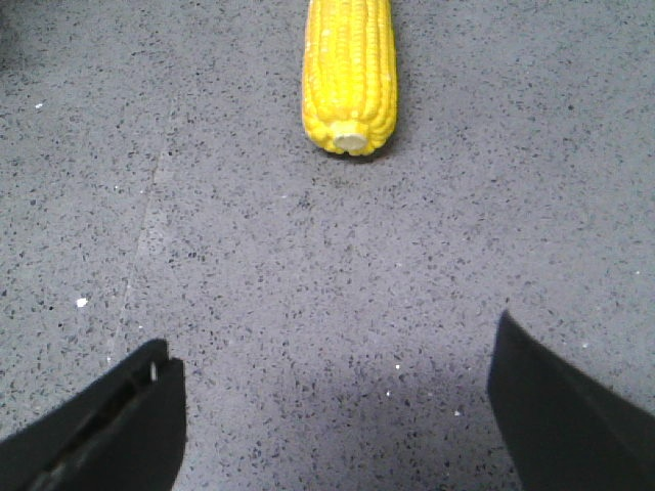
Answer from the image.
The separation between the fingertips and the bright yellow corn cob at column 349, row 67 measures nineteen centimetres.
